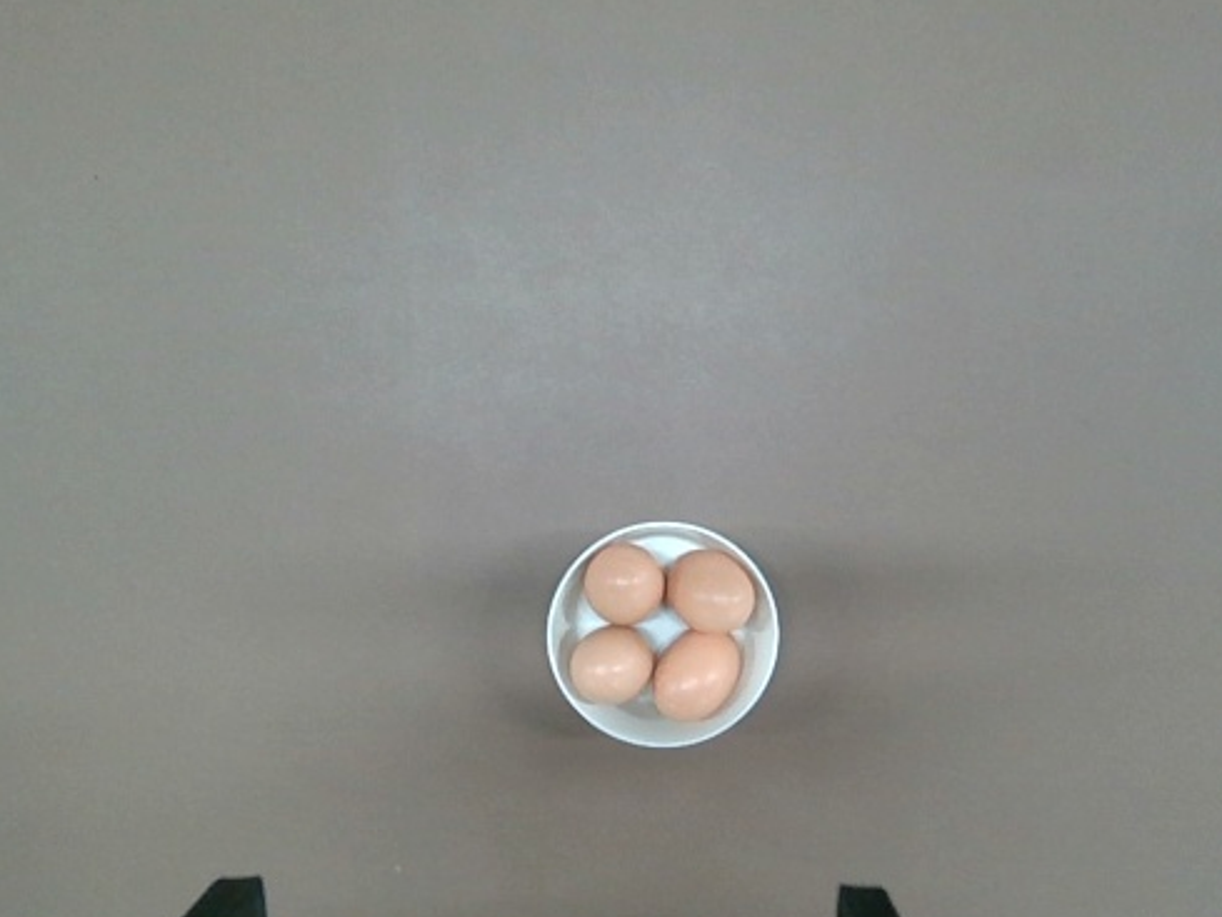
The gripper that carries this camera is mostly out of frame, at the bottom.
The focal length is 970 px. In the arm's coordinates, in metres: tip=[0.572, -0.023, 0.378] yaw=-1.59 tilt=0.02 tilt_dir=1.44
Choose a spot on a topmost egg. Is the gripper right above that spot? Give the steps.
Topmost egg: at (625, 580)
Going straight down, the gripper lands at: (607, 597)
Gap right in the picture ~ 0.010 m
Gap up in the picture ~ 0.007 m
Picture right, in the arm's axes = (cos(yaw), sin(yaw)) = (cos(-1.59), sin(-1.59)) = (-0.019, -1.000)
Picture up, in the arm's axes = (-sin(yaw), cos(yaw)) = (1.000, -0.019)
Move = gap right * picture right + gap up * picture up = 0.010 * (-0.019, -1.000) + 0.007 * (1.000, -0.019) = (0.007, -0.010) m
Target = tip + move = (0.572, -0.023) + (0.007, -0.010) = (0.579, -0.033) m
Distance to move = sqrt(0.007**2 + (-0.010)**2) = 0.012 m
Lined up (within 0.02 m)? 0.012 < 0.02, so yes
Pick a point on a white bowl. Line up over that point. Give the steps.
White bowl: at (630, 723)
Going straight down, the gripper lands at: (607, 597)
Gap right in the picture ~ 0.010 m
Gap up in the picture ~ -0.072 m
Picture right, in the arm's axes = (cos(yaw), sin(yaw)) = (cos(-1.59), sin(-1.59)) = (-0.019, -1.000)
Picture up, in the arm's axes = (-sin(yaw), cos(yaw)) = (1.000, -0.019)
Move = gap right * picture right + gap up * picture up = 0.010 * (-0.019, -1.000) + (-0.072) * (1.000, -0.019) = (-0.072, -0.009) m
Target = tip + move = (0.572, -0.023) + (-0.072, -0.009) = (0.500, -0.032) m
Distance to move = sqrt((-0.072)**2 + (-0.009)**2) = 0.073 m
Lined up before moving (within 0.02 m)? 0.073 >= 0.02, so no
